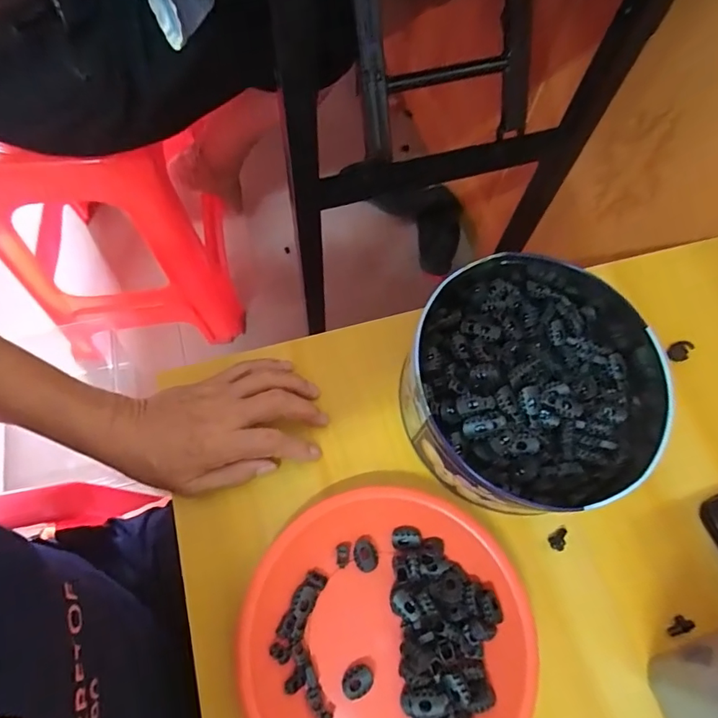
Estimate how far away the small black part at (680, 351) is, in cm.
43.4
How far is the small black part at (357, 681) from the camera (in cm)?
32.5
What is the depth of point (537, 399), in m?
0.344
